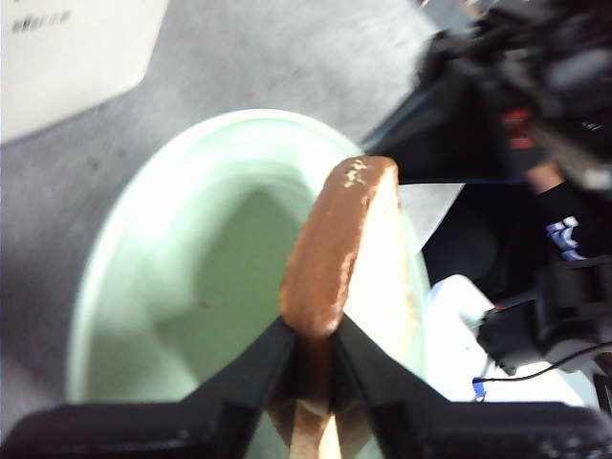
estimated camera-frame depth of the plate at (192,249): 21.4 centimeters
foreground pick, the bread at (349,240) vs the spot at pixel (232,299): the bread at (349,240)
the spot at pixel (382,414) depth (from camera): 7.1 centimeters
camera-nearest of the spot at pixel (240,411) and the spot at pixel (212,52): the spot at pixel (240,411)
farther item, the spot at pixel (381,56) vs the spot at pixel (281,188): the spot at pixel (381,56)
